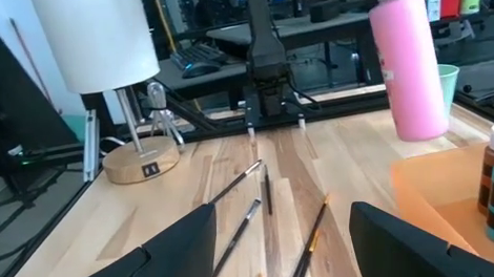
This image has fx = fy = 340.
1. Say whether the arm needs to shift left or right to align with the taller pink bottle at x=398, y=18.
right
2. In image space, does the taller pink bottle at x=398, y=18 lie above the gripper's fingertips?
yes
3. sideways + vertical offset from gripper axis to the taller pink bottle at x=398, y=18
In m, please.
right: 0.116, up: 0.065
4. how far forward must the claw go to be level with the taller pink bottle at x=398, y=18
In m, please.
0.231
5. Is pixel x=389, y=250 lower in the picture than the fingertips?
yes
